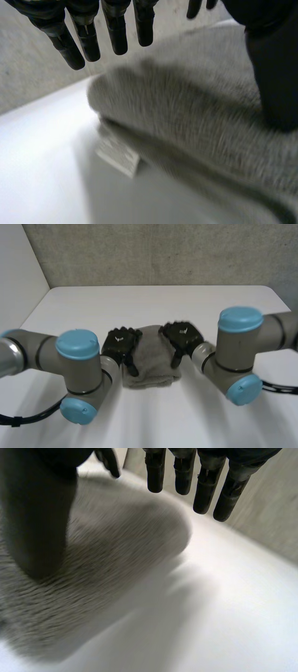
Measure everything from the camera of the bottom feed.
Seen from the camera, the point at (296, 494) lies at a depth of 47.6 cm.
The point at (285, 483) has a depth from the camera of 48.7 cm.
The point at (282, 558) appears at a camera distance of 51.7 cm.
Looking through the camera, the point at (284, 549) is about 51.4 cm away.
